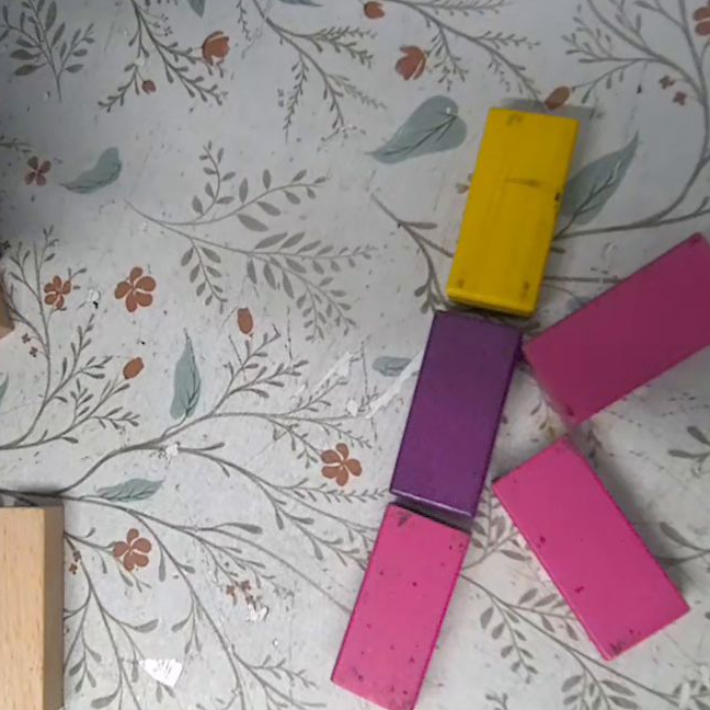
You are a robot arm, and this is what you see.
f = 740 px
Would the magenta block at pixel (x=399, y=613) make it through a 4 cm-wide passage? Answer in JSON. -> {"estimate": true}
Would the yellow block at pixel (x=514, y=213) make it through a 7 cm-wide passage? Answer in JSON. -> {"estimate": true}
How far is the purple block at pixel (x=454, y=415) located from the yellow block at pixel (x=514, y=213)? Answer in centimeters. Answer in JSON. -> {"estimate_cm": 6.4}
Need to know how long the magenta block at pixel (x=399, y=613) is before moving on. Answer in centimeters. Answer in JSON. -> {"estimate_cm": 6.0}
